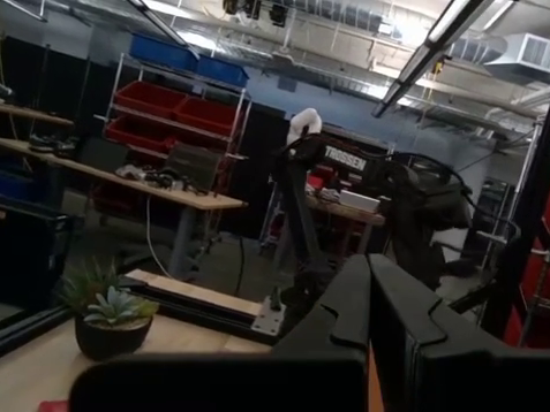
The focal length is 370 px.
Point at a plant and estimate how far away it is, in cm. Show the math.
Pixel: (119, 309)
Edges: (114, 327), (128, 294)
Size in the image = √((128 − 114)² + (327 − 294)²) = 36 px
True size ≈ 4.6 cm
Depth = focal length × true size / size in the image = 370 × 4.6 / 36 = 47.3 cm
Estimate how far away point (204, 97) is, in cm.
353.5
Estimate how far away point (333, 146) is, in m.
0.71
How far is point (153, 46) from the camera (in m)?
3.33
